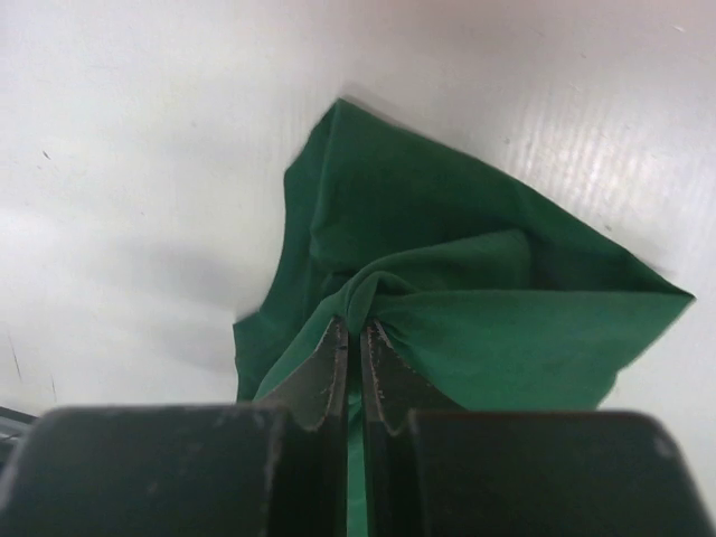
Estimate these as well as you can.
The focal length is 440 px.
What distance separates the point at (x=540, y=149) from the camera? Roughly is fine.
24cm

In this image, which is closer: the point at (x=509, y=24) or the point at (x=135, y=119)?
The point at (x=509, y=24)

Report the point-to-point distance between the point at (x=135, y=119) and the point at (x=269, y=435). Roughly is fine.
33cm

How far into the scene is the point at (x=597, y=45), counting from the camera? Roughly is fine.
22cm

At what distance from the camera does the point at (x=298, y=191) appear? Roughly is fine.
28cm

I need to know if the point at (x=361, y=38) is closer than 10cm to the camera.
No

